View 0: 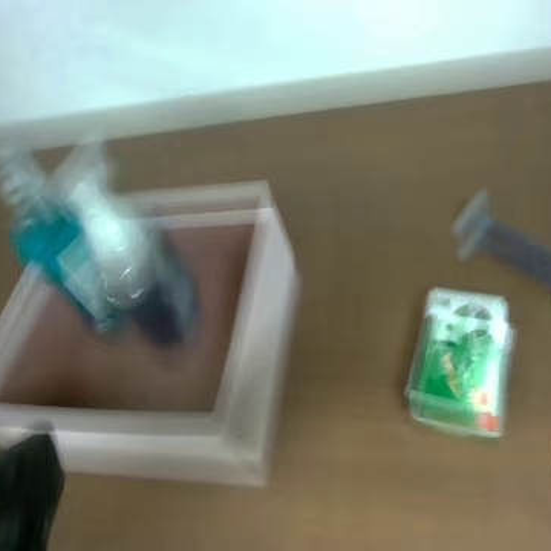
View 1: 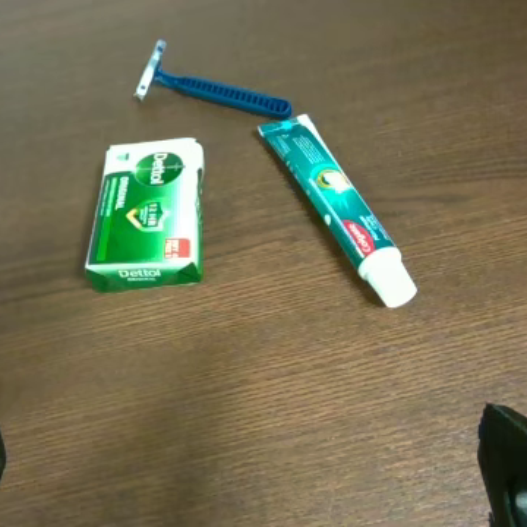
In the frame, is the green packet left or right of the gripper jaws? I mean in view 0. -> right
